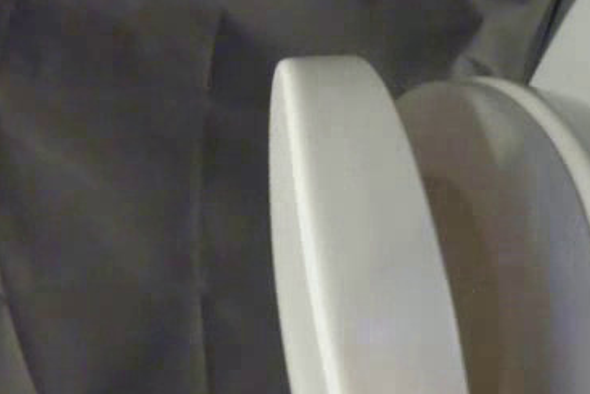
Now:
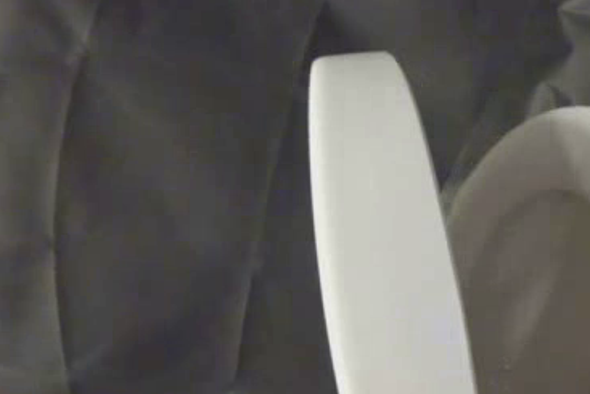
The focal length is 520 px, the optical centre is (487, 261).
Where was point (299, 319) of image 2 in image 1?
[258, 332]
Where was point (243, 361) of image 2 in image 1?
[213, 384]
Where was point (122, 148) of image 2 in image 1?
[52, 191]
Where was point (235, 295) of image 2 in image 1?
[190, 317]
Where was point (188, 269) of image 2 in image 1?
[139, 299]
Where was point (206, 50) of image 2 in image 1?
[113, 80]
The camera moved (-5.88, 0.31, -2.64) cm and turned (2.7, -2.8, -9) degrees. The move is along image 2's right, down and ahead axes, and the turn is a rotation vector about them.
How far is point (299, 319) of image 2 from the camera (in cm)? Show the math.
Match in image 1: (258, 332)
Lens distortion: too large to triangulate
Estimated depth ≈ 109.8 cm
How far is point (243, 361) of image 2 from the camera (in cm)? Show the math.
Match in image 1: (213, 384)
Lens distortion: too large to triangulate
Estimated depth ≈ 106.9 cm
